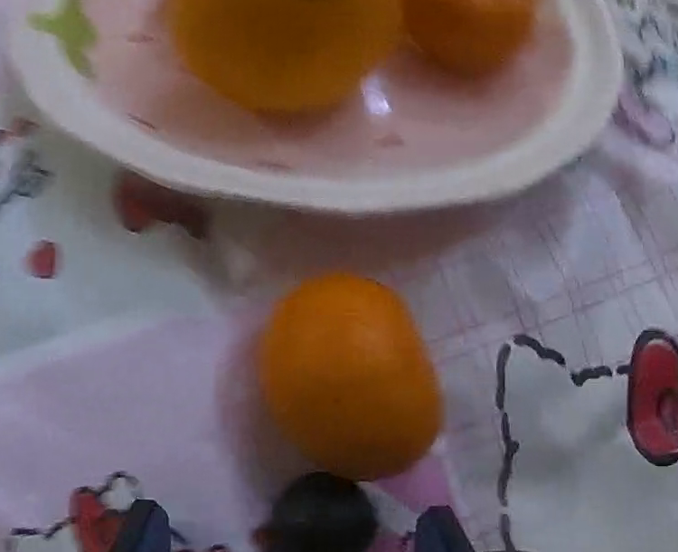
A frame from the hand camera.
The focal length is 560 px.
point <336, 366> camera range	4 in
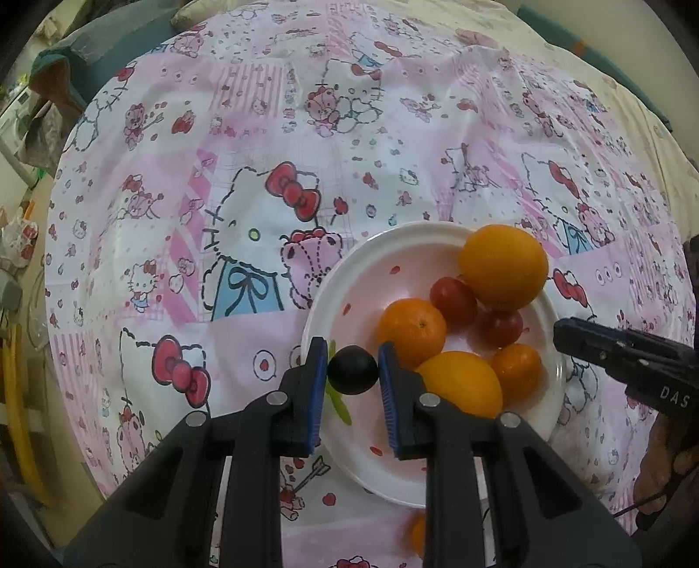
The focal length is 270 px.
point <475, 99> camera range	10 in
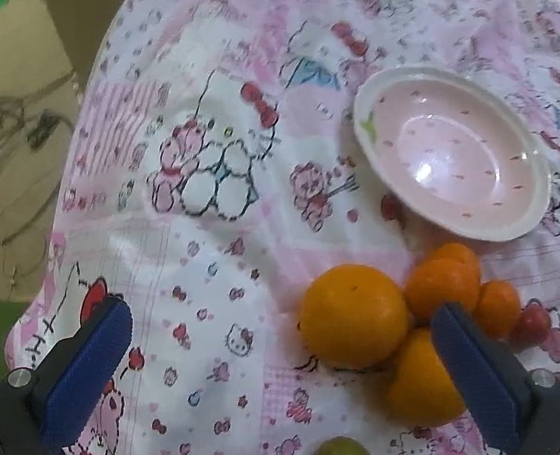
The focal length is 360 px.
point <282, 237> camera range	9 in
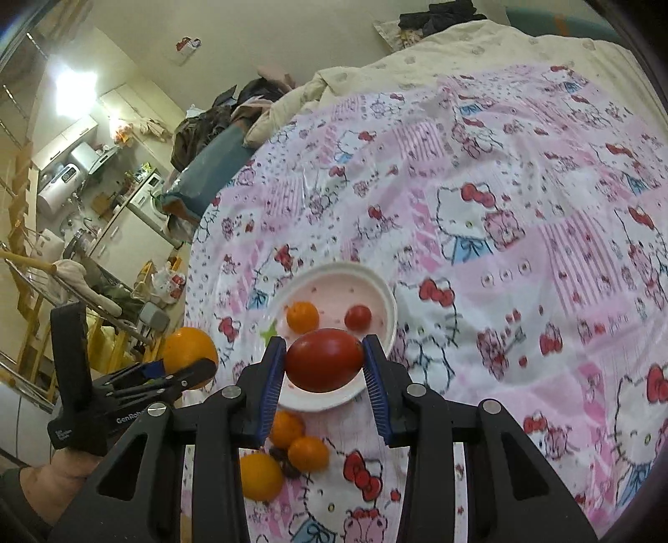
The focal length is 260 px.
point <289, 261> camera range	17 in
